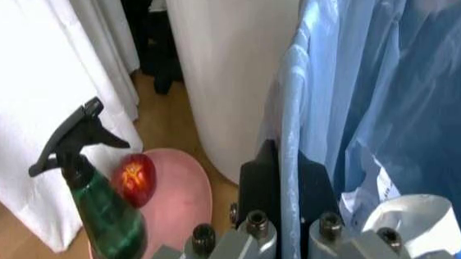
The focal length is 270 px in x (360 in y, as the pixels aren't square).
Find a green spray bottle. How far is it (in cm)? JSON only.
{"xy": [113, 224], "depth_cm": 37.8}
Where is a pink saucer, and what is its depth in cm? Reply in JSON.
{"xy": [180, 203], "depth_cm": 48.0}
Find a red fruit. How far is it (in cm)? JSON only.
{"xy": [133, 182], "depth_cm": 42.6}
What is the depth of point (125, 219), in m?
0.393
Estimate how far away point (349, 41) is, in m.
0.191
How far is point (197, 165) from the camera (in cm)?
49.0
